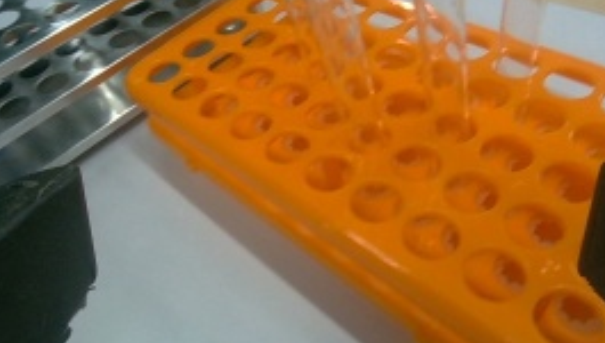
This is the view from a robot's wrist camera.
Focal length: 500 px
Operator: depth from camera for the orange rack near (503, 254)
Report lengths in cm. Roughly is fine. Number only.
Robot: 15
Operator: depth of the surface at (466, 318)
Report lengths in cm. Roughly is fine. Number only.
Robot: 14
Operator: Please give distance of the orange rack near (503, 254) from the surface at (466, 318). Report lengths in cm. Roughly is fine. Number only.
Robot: 2
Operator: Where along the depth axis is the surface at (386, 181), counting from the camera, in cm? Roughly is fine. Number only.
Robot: 18
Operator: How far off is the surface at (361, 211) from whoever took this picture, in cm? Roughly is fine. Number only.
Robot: 17
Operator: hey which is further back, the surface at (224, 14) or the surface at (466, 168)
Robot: surface at (224, 14)
